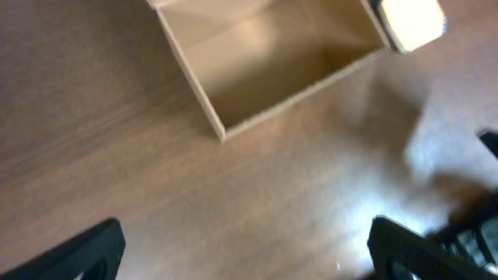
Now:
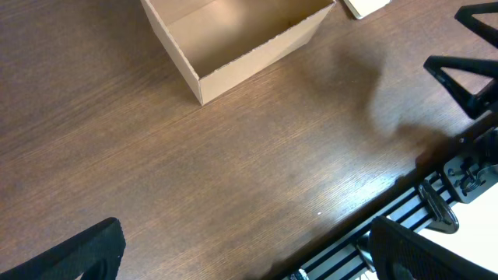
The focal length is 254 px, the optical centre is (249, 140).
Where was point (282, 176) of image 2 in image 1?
[303, 224]
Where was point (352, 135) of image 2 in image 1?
[382, 183]
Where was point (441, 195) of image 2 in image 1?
[474, 257]
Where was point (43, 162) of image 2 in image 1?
[45, 194]
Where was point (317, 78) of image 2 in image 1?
[350, 116]
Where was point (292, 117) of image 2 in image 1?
[318, 159]
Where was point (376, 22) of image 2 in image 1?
[421, 56]
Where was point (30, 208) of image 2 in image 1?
[29, 244]
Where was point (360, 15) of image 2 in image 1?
[405, 50]
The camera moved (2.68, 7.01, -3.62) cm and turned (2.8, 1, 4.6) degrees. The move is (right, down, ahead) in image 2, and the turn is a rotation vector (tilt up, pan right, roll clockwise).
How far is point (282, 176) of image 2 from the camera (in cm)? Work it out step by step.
Match in image 1: (303, 224)
Lens distortion: small
With the camera's turn undone = (303, 224) rotated by (-2.8, -1, -4.6) degrees = (306, 233)
Disparity in y = 233 - 176 = 57 px
Pixels from centre = 233 - 140 = 93 px
Depth = (focal length × move down - pixels from centre × move ahead) / disparity = (254 × 7.01 - 93 × (-3.62)) / 57 = (1780.54 - (-336.66)) / 57 = 2117.2 / 57 = 37.1 cm
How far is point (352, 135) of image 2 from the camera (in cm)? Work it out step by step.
Match in image 1: (382, 183)
Lens distortion: small
With the camera's turn undone = (382, 183) rotated by (-2.8, -1, -4.6) degrees = (381, 185)
Disparity in y = 185 - 135 = 50 px
Pixels from centre = 185 - 140 = 45 px
Depth = (focal length × move down - pixels from centre × move ahead) / disparity = (254 × 7.01 - 45 × (-3.62)) / 50 = (1780.54 - (-162.9)) / 50 = 1943.44 / 50 = 38.9 cm
